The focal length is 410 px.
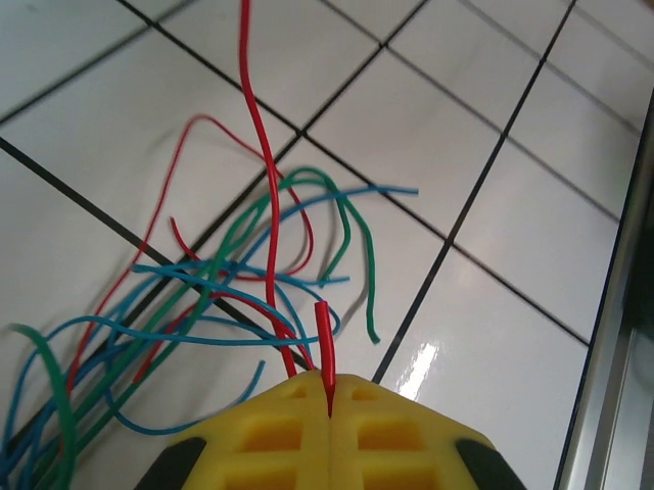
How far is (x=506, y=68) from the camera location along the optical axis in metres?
0.296

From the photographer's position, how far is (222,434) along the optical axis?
66 millimetres

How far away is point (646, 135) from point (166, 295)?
370 mm

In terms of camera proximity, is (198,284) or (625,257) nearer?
(198,284)

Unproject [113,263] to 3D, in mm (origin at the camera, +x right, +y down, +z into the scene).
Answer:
(-88, 7, 167)

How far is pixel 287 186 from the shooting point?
0.204 meters

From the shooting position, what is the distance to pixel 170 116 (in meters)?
0.200

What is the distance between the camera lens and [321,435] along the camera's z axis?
6.5cm

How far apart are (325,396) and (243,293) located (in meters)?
0.102

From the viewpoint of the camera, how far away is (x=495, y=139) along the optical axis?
0.865ft

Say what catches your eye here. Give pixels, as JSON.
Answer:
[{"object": "red cable", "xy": [274, 207]}]

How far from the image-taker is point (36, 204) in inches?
6.55

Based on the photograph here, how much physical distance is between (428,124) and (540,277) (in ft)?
0.370

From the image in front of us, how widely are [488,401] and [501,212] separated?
11.0 centimetres

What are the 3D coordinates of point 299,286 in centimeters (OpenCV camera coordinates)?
(-1.1, 1.8, 18.5)

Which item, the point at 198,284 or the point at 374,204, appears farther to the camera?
the point at 374,204

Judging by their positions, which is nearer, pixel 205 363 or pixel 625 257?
pixel 205 363

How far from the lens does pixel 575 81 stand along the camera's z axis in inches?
12.49
